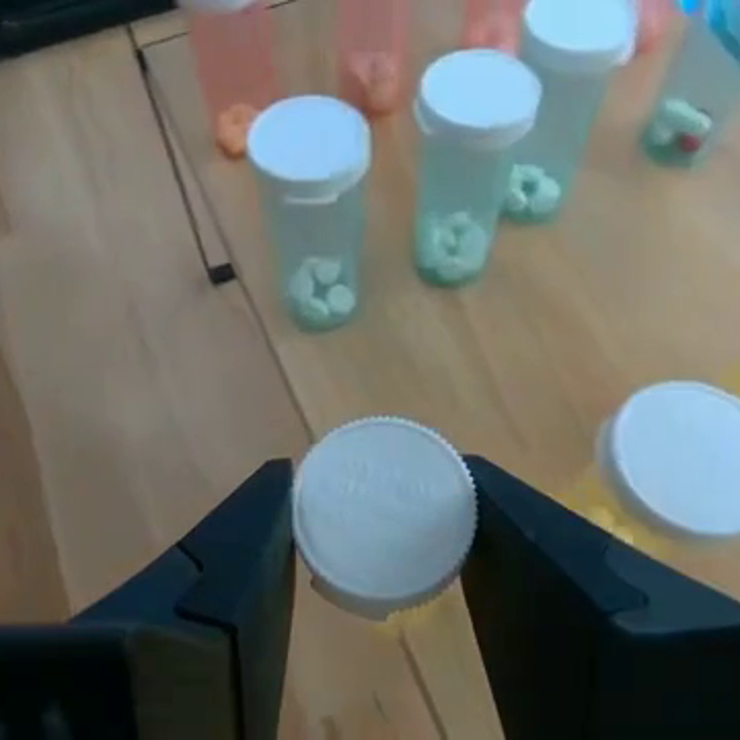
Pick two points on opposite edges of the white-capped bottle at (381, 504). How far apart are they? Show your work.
Real size ≈ 2.5 cm
Edges: (347, 424), (422, 600)
Size in the image = √((422 - 347)² + (600 - 424)²) = 191 px
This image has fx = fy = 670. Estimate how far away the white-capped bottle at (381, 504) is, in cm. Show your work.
Depth = focal length · real size / size in the image = 670 · 2.5 / 191 = 8.8 cm
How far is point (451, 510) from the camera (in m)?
0.086
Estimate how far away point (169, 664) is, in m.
0.042
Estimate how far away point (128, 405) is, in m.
0.347
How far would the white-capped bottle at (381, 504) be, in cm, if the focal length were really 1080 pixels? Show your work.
Depth = focal length · real size / size in the image = 1080 · 2.5 / 191 = 14.1 cm
